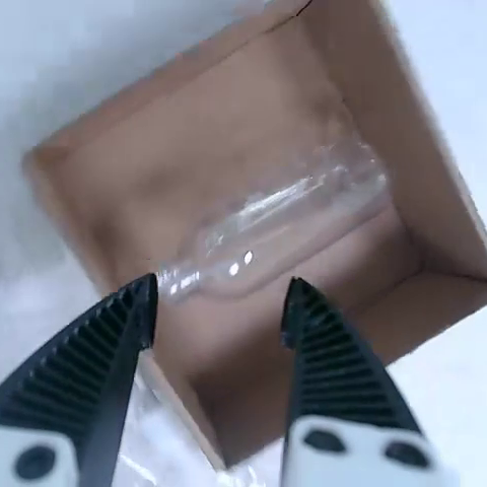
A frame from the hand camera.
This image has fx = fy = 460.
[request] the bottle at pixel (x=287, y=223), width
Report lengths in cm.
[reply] 4.6 cm
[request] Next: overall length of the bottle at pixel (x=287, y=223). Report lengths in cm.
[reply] 14.2 cm
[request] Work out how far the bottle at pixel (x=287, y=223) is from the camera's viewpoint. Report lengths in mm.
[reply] 254 mm
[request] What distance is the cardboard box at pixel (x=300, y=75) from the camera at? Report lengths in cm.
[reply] 25.2 cm
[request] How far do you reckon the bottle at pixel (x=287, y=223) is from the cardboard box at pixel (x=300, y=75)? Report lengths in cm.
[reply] 8.2 cm
